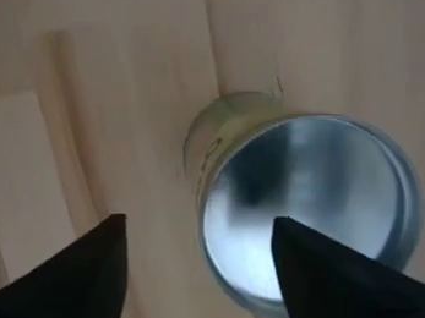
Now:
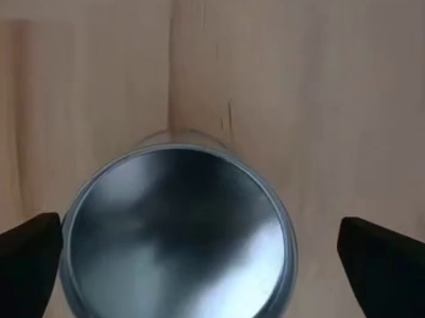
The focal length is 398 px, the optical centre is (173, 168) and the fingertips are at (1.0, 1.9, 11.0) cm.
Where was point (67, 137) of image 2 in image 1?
[125, 134]
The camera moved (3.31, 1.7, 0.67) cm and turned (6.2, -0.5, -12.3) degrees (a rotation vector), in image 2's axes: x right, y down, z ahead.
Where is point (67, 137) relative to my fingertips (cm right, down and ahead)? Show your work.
Match in image 1: (125, 134)
Lens distortion: small
With the camera's turn undone = (125, 134) rotated by (-6.2, 0.5, 12.3) degrees = (132, 168)
Disparity in x = 132 - 67 = 65 px
Pixels from centre = 132 - 173 = -41 px
Depth = (focal length * move right - pixels from centre * move ahead) / disparity = (398 * 3.31 - (-41) * 0.67) / 65 = (1317.38 - (-27.47)) / 65 = 1344.85 / 65 = 20.7 cm
Right of the camera = (x - centre x) * depth / focal length = (67 - 173) * 20.7 / 398 = -5.5 cm
Down from the camera = (y - centre y) * depth / focal length = (137 - 168) * 20.7 / 398 = -1.6 cm
Offset = (right, down, depth) - fingertips = (-5.5, -1.6, 20.7) - (1.0, 1.9, 11.0) = (-6.5, -3.5, 9.7) cm
Between the fingers? no
